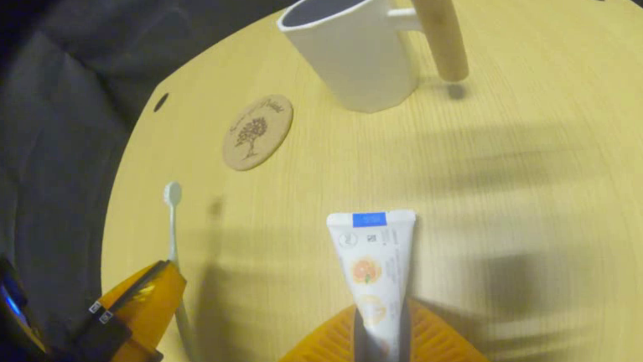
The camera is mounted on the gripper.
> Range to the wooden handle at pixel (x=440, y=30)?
The camera is 107 millimeters from the wooden handle at pixel (x=440, y=30).
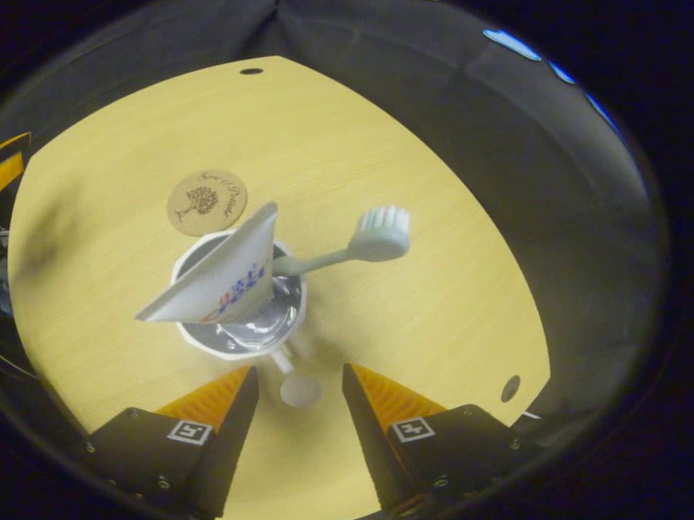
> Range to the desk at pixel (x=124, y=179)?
The camera is 186 millimeters from the desk at pixel (x=124, y=179).
